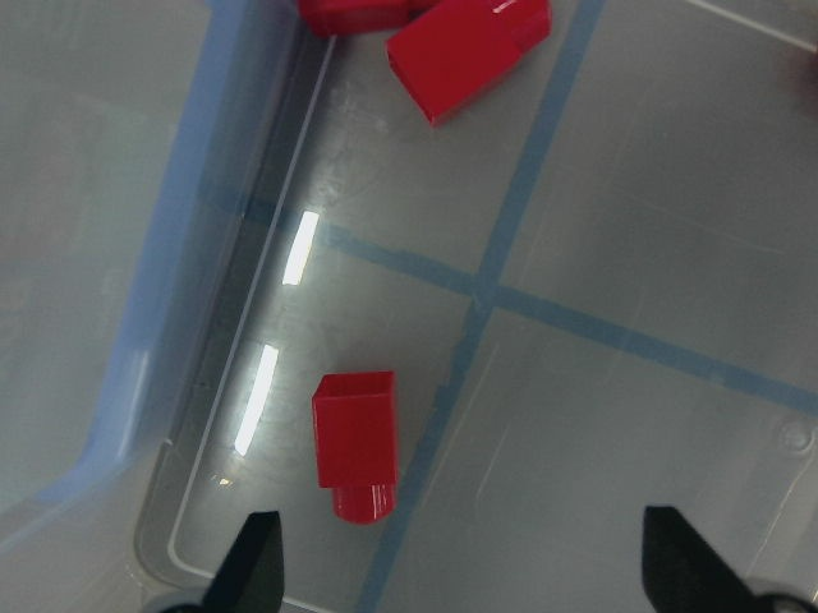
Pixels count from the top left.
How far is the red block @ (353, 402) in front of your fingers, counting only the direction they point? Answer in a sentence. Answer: The forward offset of the red block @ (353, 402) from the gripper's fingertips along the tool axis is 62 millimeters.
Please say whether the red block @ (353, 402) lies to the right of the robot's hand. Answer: no
